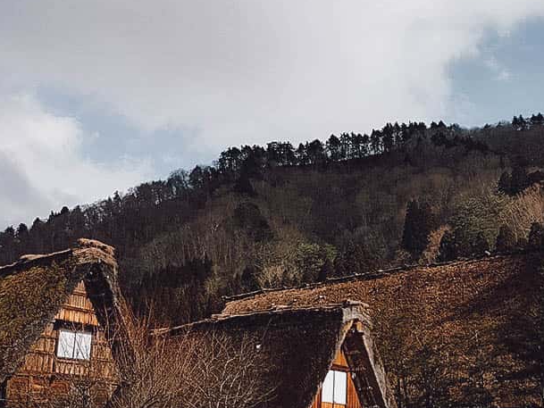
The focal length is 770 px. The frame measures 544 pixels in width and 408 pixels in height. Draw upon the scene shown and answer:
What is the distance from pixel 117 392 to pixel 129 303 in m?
6.27

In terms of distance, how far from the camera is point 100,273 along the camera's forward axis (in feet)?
82.6

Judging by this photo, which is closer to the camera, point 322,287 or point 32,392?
point 32,392

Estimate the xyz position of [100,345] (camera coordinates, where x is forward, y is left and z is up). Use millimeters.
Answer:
(25178, 5619, -4644)

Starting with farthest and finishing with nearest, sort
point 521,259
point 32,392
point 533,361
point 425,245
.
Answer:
1. point 425,245
2. point 521,259
3. point 533,361
4. point 32,392

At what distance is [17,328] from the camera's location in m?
22.4

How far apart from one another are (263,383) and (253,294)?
2188 centimetres

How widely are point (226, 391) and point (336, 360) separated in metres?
5.48

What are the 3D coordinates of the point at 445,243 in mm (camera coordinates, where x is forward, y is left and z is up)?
(60469, -13659, -3138)

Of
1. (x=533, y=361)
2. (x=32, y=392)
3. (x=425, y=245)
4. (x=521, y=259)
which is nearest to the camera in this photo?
(x=32, y=392)

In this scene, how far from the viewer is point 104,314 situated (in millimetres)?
25451

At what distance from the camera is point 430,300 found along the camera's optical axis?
35.9 m

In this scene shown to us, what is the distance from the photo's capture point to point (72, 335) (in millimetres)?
24336

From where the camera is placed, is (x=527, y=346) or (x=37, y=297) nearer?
(x=37, y=297)

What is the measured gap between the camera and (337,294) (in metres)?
39.9

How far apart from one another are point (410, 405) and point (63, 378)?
46.3 ft

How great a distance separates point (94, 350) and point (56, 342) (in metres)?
1.54

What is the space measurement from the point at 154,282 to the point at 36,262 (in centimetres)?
4136

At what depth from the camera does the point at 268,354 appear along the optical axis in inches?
909

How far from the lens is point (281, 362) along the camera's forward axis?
22.6 m

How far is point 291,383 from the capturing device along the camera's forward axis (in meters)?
21.8

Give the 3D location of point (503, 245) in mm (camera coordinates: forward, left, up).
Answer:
(51702, -15620, -2805)

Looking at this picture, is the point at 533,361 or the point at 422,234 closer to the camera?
the point at 533,361
